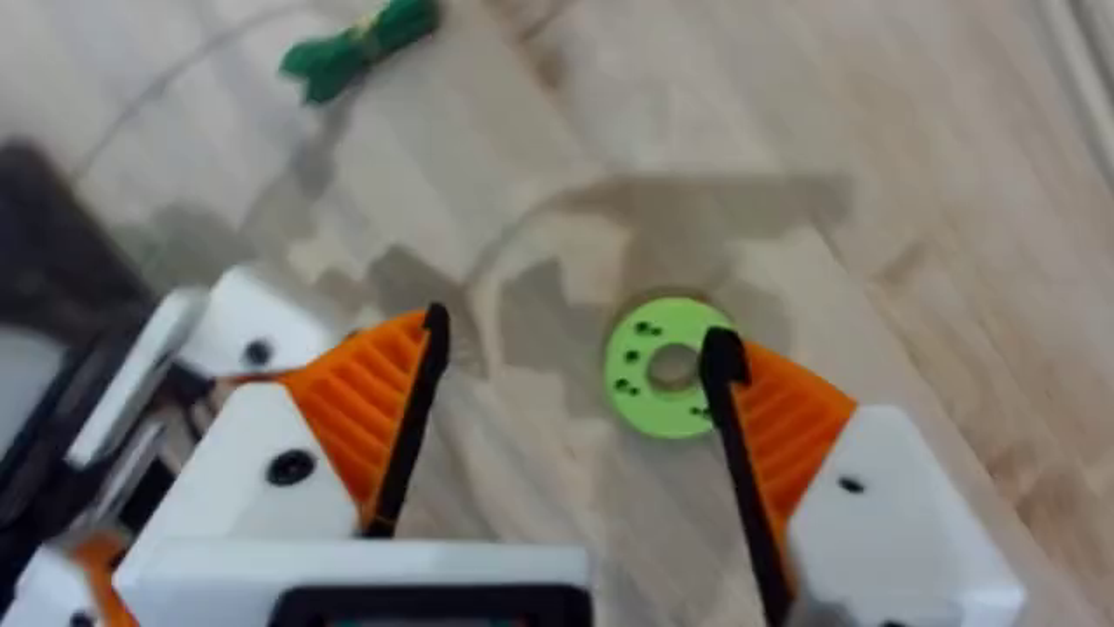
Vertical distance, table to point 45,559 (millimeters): 183
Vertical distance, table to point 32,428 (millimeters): 199
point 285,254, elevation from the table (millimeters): 0
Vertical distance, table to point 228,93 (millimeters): 0
